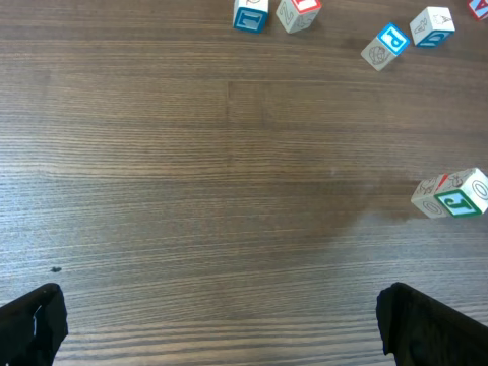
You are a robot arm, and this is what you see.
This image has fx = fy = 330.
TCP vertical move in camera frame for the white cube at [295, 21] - up
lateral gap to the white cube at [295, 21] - 70 mm right
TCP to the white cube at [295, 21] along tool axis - 309 mm
